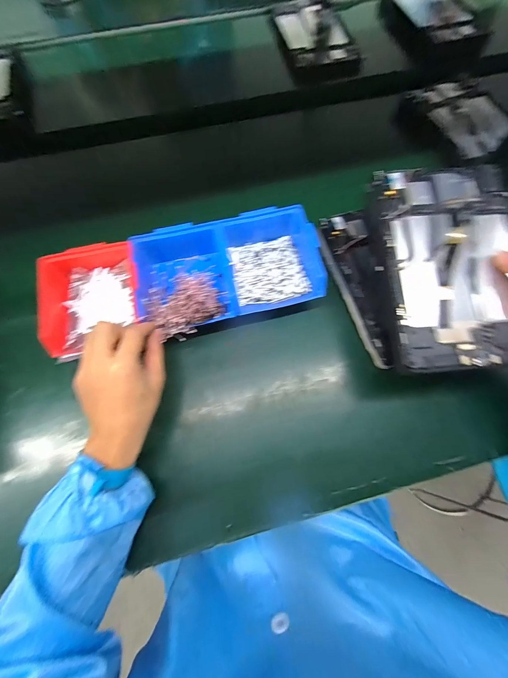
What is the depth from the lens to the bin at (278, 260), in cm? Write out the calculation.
Edge pixels: (261, 209), (285, 307)
Physical span across the line of sight ~ 14.5 cm
Span in pixels = sqrt((285 - 261)**2 + (307 - 209)**2) = 101 px
Focal length ~ 280 px
Depth = focal length * physical span / span in pixels = 280 * 14.5 / 101 = 40.2 cm
